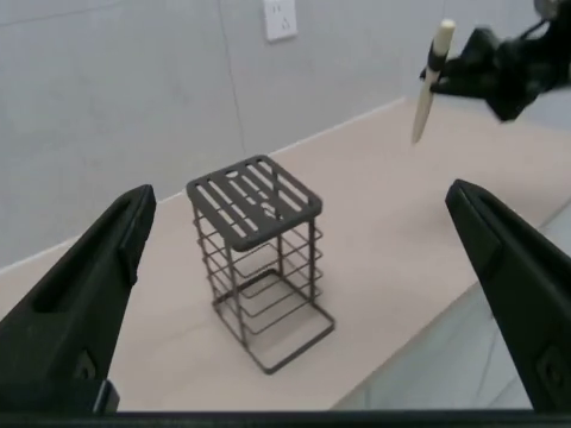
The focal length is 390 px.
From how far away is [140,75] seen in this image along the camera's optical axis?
2.345ft

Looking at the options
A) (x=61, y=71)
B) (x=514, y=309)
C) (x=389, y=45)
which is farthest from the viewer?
(x=389, y=45)

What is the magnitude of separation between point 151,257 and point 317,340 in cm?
35.1

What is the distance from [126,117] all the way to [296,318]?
19.46 inches

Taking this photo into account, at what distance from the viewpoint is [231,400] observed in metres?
0.443

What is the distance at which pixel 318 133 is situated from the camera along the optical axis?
106.0 centimetres

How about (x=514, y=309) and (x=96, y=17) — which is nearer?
(x=514, y=309)

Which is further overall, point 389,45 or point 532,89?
point 389,45

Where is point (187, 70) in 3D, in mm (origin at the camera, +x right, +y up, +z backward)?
(-198, 284, -768)

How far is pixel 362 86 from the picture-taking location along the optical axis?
43.62 inches

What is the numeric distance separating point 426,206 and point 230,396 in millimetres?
475

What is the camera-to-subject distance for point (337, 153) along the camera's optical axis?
0.933 m

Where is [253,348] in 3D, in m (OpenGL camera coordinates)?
(-0.042, -0.175, -0.495)

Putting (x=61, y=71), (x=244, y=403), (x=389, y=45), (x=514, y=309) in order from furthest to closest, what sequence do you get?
(x=389, y=45) > (x=61, y=71) > (x=244, y=403) > (x=514, y=309)

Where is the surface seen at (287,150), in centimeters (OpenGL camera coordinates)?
(0.0, 15.9, -97.9)

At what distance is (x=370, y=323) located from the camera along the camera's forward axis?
1.667ft

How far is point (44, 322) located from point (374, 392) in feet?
1.393

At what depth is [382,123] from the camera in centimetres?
107.3

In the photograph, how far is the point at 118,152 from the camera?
74.0cm

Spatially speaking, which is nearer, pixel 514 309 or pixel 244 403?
pixel 514 309

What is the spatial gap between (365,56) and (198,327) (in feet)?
2.838

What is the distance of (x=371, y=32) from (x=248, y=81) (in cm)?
41.0

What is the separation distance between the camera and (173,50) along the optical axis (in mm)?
734
